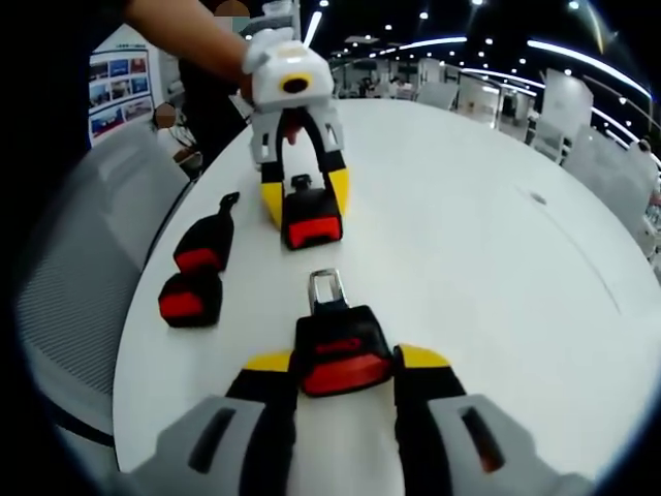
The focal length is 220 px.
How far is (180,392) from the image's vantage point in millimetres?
98

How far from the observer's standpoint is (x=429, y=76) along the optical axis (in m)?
3.837

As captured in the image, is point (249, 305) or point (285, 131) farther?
point (285, 131)

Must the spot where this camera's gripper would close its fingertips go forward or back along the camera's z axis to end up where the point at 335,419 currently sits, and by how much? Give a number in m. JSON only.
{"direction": "back", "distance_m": 0.031}

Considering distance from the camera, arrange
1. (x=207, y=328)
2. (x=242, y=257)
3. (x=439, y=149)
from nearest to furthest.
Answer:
(x=207, y=328) < (x=242, y=257) < (x=439, y=149)

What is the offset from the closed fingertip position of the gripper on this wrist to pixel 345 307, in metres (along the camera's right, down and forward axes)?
(0.001, -0.026, 0.019)

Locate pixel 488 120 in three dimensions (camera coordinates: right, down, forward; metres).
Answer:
(3.701, -3.293, 3.668)

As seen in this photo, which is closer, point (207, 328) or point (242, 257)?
point (207, 328)

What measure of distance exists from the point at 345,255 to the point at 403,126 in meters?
0.562

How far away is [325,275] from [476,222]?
17.9 cm

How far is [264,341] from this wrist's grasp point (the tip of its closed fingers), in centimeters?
5.3

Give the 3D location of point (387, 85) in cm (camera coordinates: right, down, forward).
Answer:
(124.8, -420.6, 415.0)

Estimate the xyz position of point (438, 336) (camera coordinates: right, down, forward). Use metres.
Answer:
(0.066, 0.054, 0.126)

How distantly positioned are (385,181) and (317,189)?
0.109 meters

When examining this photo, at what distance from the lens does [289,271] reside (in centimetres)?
17.5

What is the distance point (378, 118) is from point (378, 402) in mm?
795

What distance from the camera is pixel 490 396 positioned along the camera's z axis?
89 millimetres

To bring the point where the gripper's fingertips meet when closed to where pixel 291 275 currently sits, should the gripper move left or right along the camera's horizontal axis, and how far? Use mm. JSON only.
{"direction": "left", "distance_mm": 41}

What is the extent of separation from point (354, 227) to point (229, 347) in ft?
0.499

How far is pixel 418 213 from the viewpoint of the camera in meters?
0.224

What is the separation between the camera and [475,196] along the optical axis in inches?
9.87

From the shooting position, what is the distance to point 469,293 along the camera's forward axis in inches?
5.78

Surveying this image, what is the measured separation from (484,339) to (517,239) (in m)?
0.147

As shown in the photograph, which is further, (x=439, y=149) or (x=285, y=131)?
(x=439, y=149)

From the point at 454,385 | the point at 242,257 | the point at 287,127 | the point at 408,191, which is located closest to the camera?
the point at 454,385

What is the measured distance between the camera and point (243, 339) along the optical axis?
132 millimetres

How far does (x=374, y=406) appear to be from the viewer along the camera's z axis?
0.099 meters
